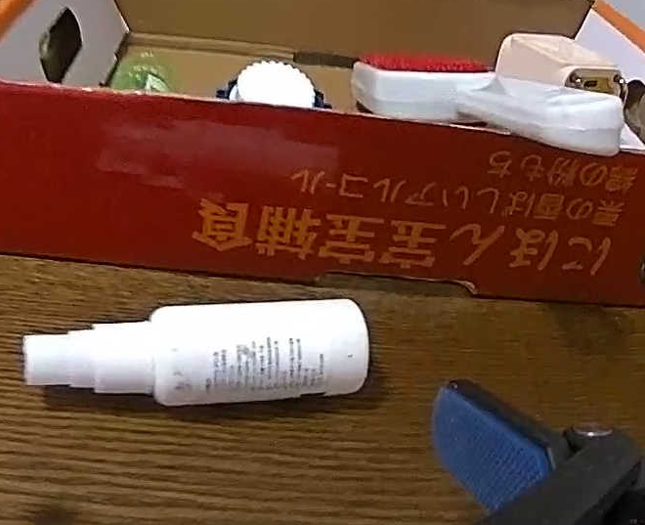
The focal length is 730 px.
Depth-wise, which is further back, the point at (617, 450) or the point at (175, 313)?
Answer:
the point at (175, 313)
I want to know how far the point at (387, 415) is from the camera. Measure in inches. Round it.
Answer:
9 inches
What's the length of the vector from the point at (438, 113) to the point at (522, 69) in inches? Round it.
Answer:
2 inches
The point at (178, 51) further away than the point at (438, 113)? True or false?
Answer:
true
